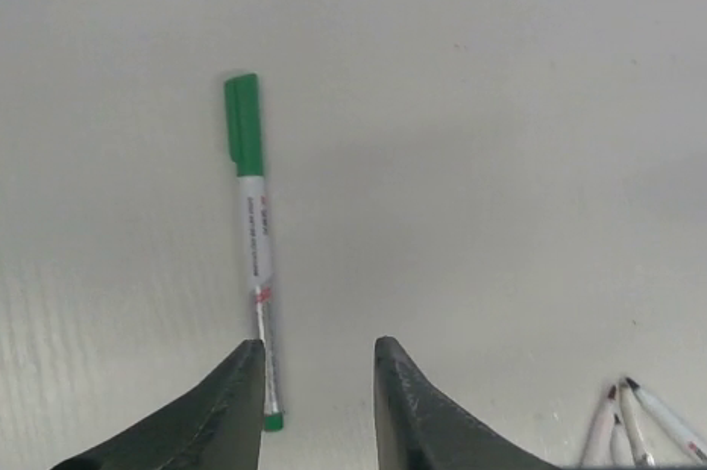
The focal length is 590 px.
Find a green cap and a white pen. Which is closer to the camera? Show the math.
Green cap: pixel (241, 91), depth ≈ 23.0 cm
White pen: pixel (689, 443), depth ≈ 28.1 cm
Depths: 23.0 < 28.1
Closer to the camera: green cap
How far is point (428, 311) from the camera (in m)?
0.255
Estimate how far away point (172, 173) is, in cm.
22.9
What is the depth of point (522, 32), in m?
0.275
